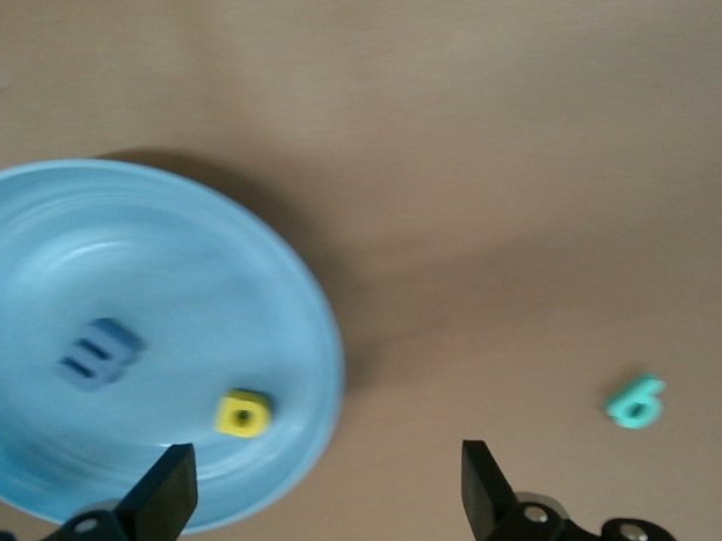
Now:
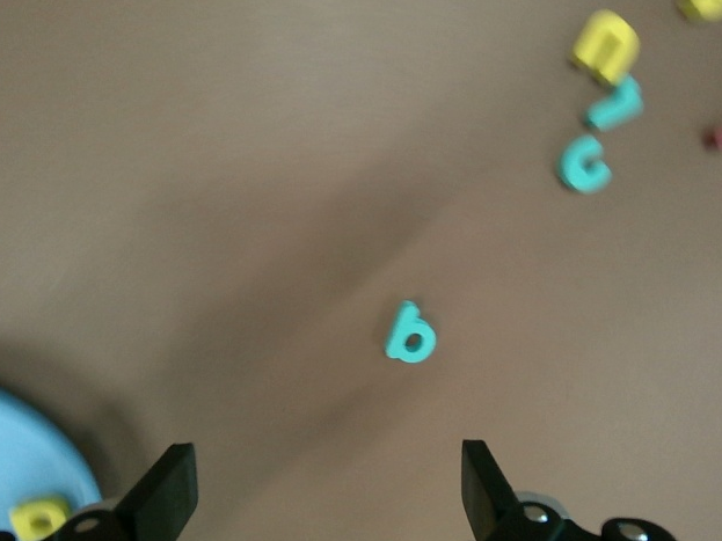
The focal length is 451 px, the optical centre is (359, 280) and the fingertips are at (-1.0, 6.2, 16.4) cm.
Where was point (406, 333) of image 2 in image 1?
[632, 401]
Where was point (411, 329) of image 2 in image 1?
[640, 400]
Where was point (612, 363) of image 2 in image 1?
out of view
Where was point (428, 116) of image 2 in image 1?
out of view
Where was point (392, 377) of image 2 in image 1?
[603, 433]
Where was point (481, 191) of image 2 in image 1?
out of view
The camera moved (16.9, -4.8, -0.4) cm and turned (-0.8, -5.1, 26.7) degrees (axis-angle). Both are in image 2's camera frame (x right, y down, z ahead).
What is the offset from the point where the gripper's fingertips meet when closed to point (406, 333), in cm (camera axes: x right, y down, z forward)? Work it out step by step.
In image 1: (632, 401)
Lens distortion: small
Without the rotation = (632, 401) rotated by (0.8, 5.1, -26.7) degrees = (715, 249)
Shift in x = 715 - 406 = 309 px
Pixels from centre = 715 - 359 = 356 px
Depth = (focal length * move right - pixels from centre * move ahead) / shift = (451 * 16.9 - 356 * (-0.4)) / 309 = (7621.9 - (-142.4)) / 309 = 7764.3 / 309 = 25.1 cm
Right of the camera = (x - centre x) * depth / focal length = (406 - 359) * 25.1 / 451 = 2.6 cm
Down from the camera = (y - centre y) * depth / focal length = (333 - 280) * 25.1 / 451 = 2.9 cm
Offset = (right, down, depth) - fingertips = (2.6, 2.9, 25.1) - (-1.0, 6.2, 16.4) = (3.6, -3.3, 8.7) cm
Between the fingers? no
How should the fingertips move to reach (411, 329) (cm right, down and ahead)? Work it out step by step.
In image 1: (640, 400)
Lens distortion: small
Without the rotation = (640, 400) rotated by (0.8, 5.1, -26.7) degrees = (722, 244)
Shift in x = 722 - 411 = 311 px
Pixels from centre = 722 - 359 = 363 px
Depth = (focal length * move right - pixels from centre * move ahead) / shift = (451 * 16.9 - 363 * (-0.4)) / 311 = (7621.9 - (-145.2)) / 311 = 7767.1 / 311 = 25.0 cm
Right of the camera = (x - centre x) * depth / focal length = (411 - 359) * 25.0 / 451 = 2.9 cm
Down from the camera = (y - centre y) * depth / focal length = (329 - 280) * 25.0 / 451 = 2.7 cm
Offset = (right, down, depth) - fingertips = (2.9, 2.7, 25.0) - (-1.0, 6.2, 16.4) = (3.9, -3.5, 8.6) cm
Between the fingers? no
